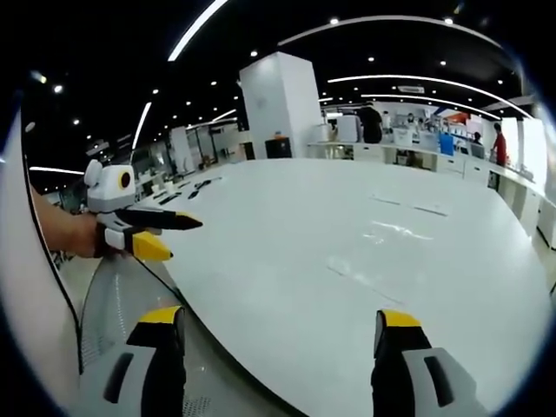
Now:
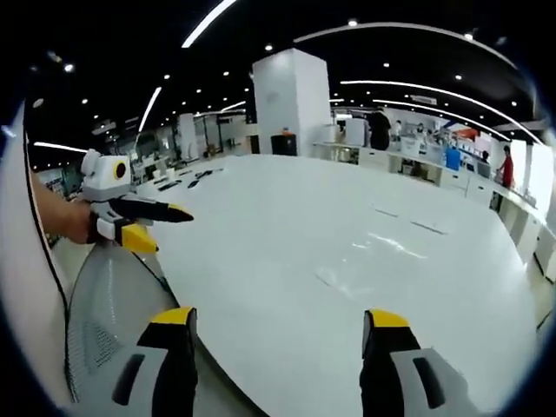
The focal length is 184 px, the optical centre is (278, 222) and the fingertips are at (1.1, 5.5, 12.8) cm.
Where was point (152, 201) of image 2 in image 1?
[159, 210]
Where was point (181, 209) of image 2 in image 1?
[189, 216]
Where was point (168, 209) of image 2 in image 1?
[175, 217]
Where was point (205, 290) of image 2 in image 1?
[219, 295]
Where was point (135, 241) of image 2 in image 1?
[147, 249]
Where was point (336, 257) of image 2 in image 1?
[344, 248]
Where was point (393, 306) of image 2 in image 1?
[407, 289]
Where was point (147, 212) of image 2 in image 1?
[155, 221]
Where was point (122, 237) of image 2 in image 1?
[132, 245]
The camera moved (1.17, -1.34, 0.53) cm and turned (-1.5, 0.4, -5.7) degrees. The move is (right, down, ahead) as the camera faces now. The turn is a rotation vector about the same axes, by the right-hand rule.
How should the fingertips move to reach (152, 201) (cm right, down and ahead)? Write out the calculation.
Match in image 1: (159, 210)
Lens distortion: too large to triangulate
Depth ≈ 24.8 cm
Right of the camera ≈ -20.6 cm
Down from the camera ≈ -3.4 cm
From the fingertips = (right, down, depth) − fingertips = (-20.6, -3.4, 24.8) − (1.1, 5.5, 12.8) = (-21.7, -8.9, 12.0) cm
Would the fingertips close on that exact spot? no
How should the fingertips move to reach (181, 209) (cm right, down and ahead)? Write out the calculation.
Match in image 1: (189, 216)
Lens distortion: small
With the camera's turn undone = (189, 216) rotated by (1.5, -0.4, 5.7) degrees = (189, 202)
Disparity in x = 189 − 181 = 8 px, too small to triangulate
Depth ≈ 26.9 cm
Right of the camera ≈ -15.9 cm
Down from the camera ≈ -2.1 cm
From the fingertips = (right, down, depth) − fingertips = (-15.9, -2.1, 26.9) − (1.1, 5.5, 12.8) = (-17.0, -7.6, 14.1) cm
Would the fingertips close on that exact spot? no
